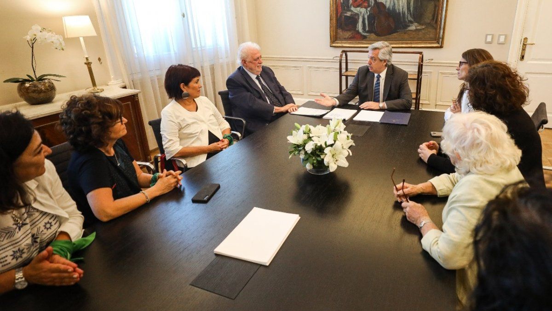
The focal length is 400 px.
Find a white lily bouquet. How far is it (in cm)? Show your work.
Position in the image: (321, 145)
Edges: (287, 140), (353, 145)
Size in pixels = √((353 - 287)² + (145 - 140)²) = 66 px
Real size ≈ 30.4 cm
Distance = focal length × real size / size in pixels = 400 × 30.4 / 66 = 184.2 cm
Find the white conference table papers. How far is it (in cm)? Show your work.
Position in the image: (259, 236)
Edges: (215, 253), (298, 215)
Size in pixels = √((298 - 215)² + (253 - 215)²) = 91 px
Real size ≈ 33.7 cm
Distance = focal length × real size / size in pixels = 400 × 33.7 / 91 = 148.1 cm
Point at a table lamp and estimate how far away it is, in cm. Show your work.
Position in the image: (81, 32)
Edges: (75, 16), (96, 92)
Size in pixels = √((96 - 75)² + (92 - 16)²) = 79 px
Real size ≈ 61.8 cm
Distance = focal length × real size / size in pixels = 400 × 61.8 / 79 = 312.9 cm
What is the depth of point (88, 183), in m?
1.632
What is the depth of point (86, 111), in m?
1.730
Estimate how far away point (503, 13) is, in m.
4.197
